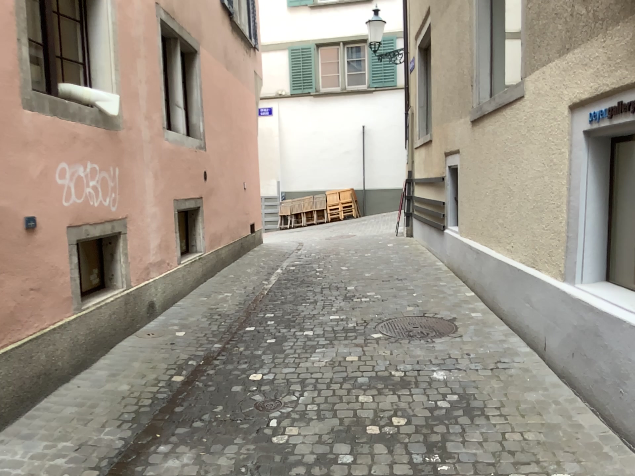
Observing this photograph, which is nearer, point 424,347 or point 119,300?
point 424,347

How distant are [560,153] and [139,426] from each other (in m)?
3.26

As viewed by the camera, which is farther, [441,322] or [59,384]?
[441,322]

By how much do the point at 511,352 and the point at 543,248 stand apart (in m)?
0.83

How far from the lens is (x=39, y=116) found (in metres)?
3.57

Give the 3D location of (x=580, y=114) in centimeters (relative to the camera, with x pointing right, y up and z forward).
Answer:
(166, 77, 325)

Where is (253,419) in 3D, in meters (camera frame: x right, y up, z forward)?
(-0.37, -1.12, 3.25)

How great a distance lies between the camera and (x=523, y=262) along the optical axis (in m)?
4.35

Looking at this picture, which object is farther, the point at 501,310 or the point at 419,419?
the point at 501,310

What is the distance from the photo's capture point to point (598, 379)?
3.02 m

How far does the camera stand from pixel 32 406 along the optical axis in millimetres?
3363

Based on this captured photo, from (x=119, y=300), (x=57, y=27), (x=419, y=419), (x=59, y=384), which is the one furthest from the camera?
(x=119, y=300)

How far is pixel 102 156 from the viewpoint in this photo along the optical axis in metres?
4.38

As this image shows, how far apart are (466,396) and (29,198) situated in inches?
123

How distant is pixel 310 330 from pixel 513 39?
3.14 metres

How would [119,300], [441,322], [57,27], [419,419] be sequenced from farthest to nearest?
[441,322] > [119,300] > [57,27] > [419,419]

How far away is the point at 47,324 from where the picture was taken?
3592 millimetres

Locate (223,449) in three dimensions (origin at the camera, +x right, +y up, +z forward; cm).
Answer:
(-49, -116, 290)

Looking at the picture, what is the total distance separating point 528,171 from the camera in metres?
4.23

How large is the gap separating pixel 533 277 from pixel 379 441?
1963 millimetres

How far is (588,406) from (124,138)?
14.0ft

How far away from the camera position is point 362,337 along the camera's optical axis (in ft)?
15.2

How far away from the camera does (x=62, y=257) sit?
147 inches
